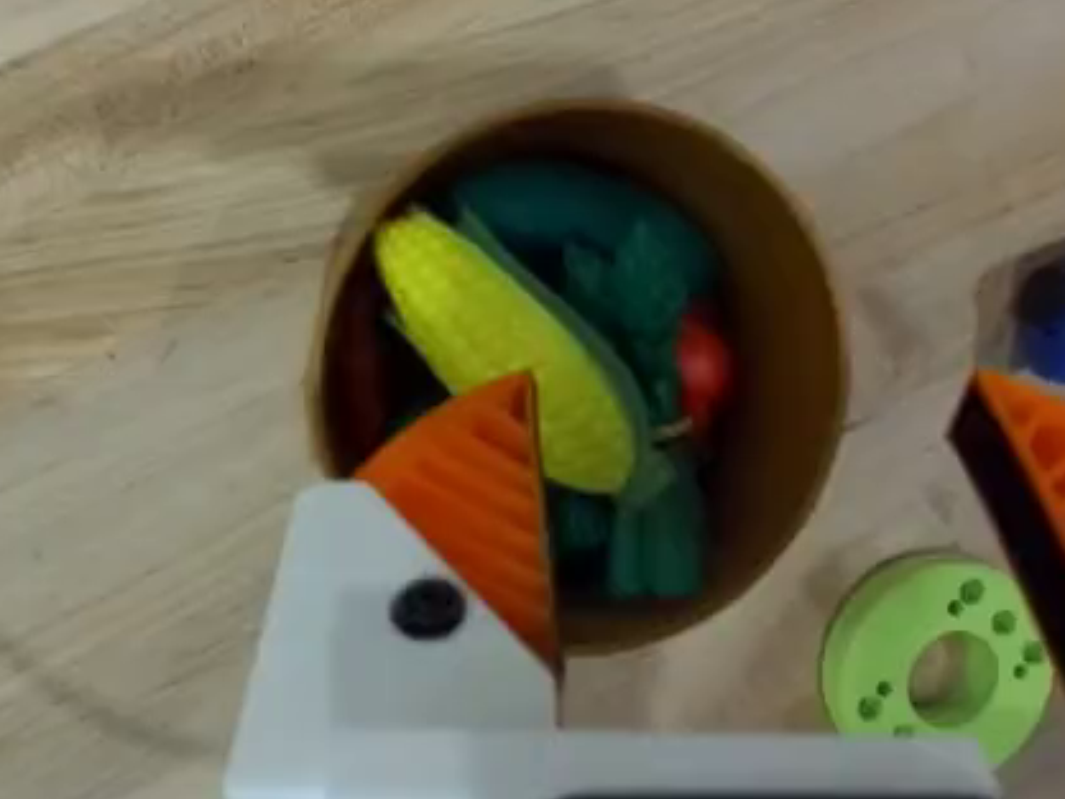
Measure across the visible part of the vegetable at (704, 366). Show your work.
Real size ≈ 4.2 cm
Edge pixels: (701, 307), (709, 429)
Apparent size = √((709 − 701)² + (429 − 307)²) = 122 px
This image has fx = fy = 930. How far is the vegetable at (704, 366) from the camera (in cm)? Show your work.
Depth = focal length × real size / apparent size = 930 × 4.2 / 122 = 32.0 cm
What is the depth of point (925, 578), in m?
0.341
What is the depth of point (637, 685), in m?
0.346
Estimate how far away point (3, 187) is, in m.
0.289
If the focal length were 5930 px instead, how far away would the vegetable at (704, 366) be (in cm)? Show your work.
Depth = focal length × real size / apparent size = 5930 × 4.2 / 122 = 204.1 cm
